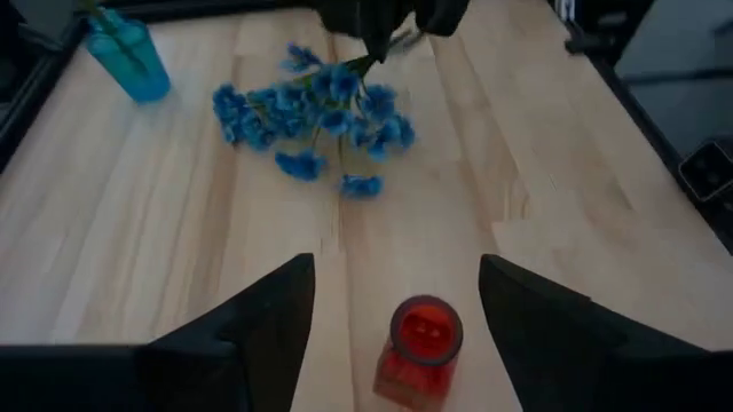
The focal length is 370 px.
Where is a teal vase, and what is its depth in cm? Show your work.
Pixel: (131, 61)
Edges: (110, 73), (150, 37)
Span in pixels = √((150 − 110)² + (73 − 37)²) = 54 px
Real span ≈ 6.5 cm
Depth = focal length × real span / span in pixels = 370 × 6.5 / 54 = 44.5 cm
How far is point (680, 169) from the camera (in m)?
0.362
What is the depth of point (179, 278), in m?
0.338
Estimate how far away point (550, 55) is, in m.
0.500
